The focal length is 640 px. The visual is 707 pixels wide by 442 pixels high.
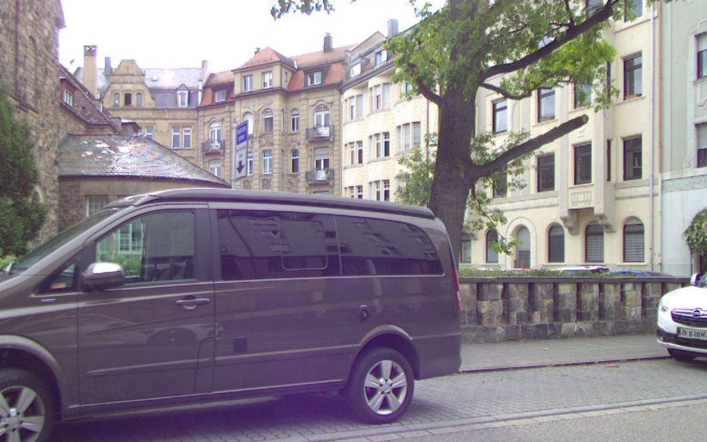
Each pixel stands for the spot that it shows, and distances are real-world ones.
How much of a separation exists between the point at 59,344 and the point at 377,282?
2759 millimetres

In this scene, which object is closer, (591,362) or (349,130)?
(591,362)

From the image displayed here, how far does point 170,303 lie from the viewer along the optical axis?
4747 millimetres

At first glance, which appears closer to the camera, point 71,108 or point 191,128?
point 71,108

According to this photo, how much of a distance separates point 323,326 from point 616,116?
3003 cm

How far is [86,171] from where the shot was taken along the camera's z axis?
27.1 metres

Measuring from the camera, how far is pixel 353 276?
5597 mm

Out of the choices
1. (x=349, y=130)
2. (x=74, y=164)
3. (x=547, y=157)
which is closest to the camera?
(x=74, y=164)

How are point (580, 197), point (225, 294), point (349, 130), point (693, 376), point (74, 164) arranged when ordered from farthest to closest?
1. point (349, 130)
2. point (580, 197)
3. point (74, 164)
4. point (693, 376)
5. point (225, 294)

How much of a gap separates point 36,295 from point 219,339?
4.55ft

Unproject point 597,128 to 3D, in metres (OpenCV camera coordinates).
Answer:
(11.34, -4.15, 32.06)

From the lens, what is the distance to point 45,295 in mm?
4252

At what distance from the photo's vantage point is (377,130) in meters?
48.9

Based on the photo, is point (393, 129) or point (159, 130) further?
point (159, 130)

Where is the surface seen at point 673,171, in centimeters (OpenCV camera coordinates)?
(1361, -200, 2957)

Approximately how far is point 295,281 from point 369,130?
44837 mm

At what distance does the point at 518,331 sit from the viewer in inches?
469

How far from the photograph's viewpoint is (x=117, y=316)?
4486 millimetres

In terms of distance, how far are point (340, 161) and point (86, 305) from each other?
4944 cm

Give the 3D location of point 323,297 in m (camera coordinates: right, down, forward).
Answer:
(-0.26, 0.63, 5.39)

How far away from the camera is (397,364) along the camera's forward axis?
5.82 meters

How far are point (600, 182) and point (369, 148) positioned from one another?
68.1 feet

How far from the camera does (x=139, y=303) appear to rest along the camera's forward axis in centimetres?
455
